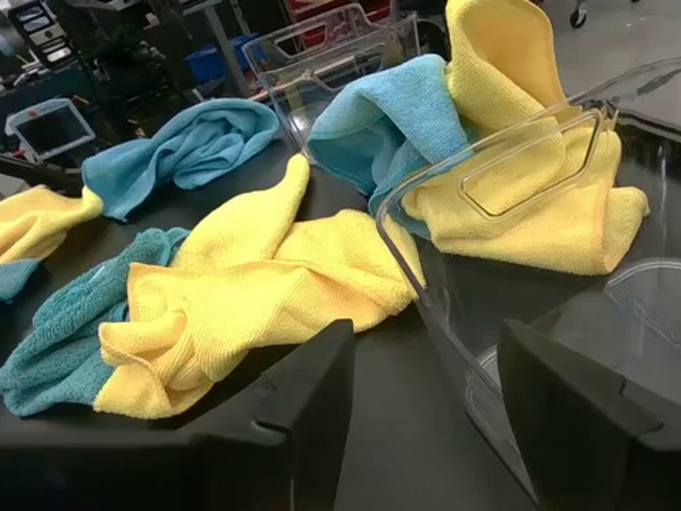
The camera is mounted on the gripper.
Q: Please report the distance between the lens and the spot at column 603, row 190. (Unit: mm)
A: 260 mm
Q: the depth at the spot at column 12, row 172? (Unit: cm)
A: 63.2 cm
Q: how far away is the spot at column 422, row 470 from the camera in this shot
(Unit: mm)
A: 192 mm
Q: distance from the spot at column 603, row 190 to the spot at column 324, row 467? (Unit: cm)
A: 25.5 cm
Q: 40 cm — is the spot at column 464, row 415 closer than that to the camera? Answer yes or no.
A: Yes
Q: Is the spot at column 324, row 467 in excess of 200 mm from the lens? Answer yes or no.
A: No
